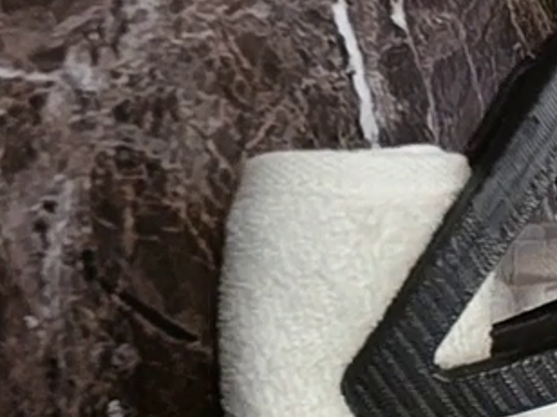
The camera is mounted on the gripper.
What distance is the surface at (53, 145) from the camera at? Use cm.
~10.3 cm.

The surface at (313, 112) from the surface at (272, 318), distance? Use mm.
~62 mm.

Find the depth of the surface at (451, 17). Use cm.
~18.9 cm.

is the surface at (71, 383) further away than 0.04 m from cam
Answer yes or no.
Yes.

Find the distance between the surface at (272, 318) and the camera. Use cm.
~9.5 cm.

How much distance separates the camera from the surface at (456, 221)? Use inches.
~3.5 in.

